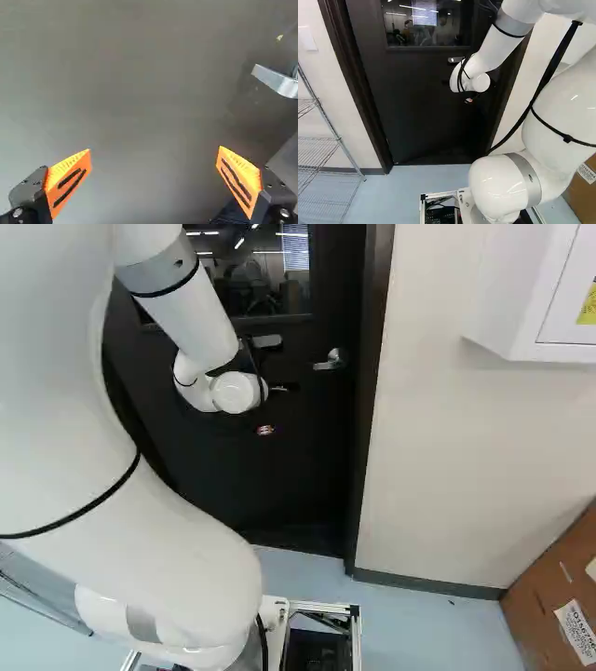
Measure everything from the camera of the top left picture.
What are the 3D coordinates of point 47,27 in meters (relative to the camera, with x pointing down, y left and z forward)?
(-0.086, 0.103, 0.171)

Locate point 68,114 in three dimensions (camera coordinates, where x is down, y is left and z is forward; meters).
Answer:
(0.004, 0.118, 0.250)

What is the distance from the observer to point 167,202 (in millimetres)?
527

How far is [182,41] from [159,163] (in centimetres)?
25.7

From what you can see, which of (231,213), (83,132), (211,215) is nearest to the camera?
(83,132)

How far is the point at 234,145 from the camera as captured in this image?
0.342 metres

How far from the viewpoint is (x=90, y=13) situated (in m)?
0.166

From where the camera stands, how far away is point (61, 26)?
6.72 inches

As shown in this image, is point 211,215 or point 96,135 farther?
point 211,215

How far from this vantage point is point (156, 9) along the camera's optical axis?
16.7 centimetres

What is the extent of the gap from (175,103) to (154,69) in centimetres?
6.6

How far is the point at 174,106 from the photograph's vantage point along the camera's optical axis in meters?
0.257

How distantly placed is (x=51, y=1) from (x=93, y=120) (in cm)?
15.8

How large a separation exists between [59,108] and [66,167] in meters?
0.126

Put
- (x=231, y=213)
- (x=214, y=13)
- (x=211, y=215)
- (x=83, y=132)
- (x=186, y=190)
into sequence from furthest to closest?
(x=231, y=213)
(x=211, y=215)
(x=186, y=190)
(x=83, y=132)
(x=214, y=13)

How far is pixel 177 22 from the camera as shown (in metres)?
0.177

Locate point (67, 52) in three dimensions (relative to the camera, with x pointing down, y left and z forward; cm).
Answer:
(-6.6, 9.1, 18.9)

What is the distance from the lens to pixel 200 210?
61.5 centimetres

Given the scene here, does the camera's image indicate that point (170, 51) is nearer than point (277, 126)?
Yes

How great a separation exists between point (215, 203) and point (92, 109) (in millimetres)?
555

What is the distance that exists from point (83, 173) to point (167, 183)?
319 mm

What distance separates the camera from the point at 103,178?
0.387 m

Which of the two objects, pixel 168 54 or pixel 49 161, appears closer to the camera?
pixel 168 54
